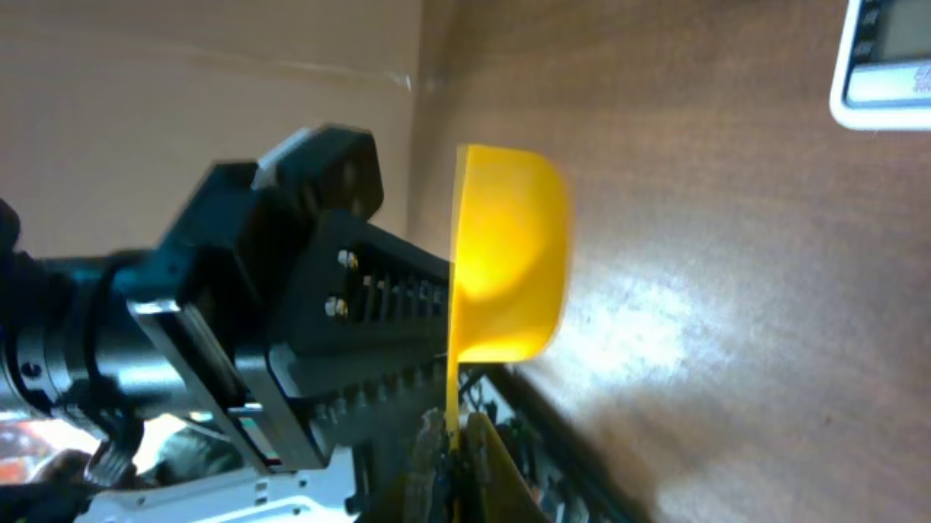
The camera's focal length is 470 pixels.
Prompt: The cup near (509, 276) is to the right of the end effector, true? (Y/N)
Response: Y

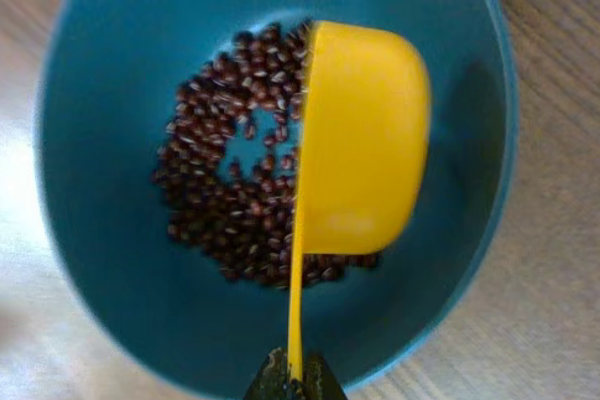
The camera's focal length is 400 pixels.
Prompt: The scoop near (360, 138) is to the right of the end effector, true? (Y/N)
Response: Y

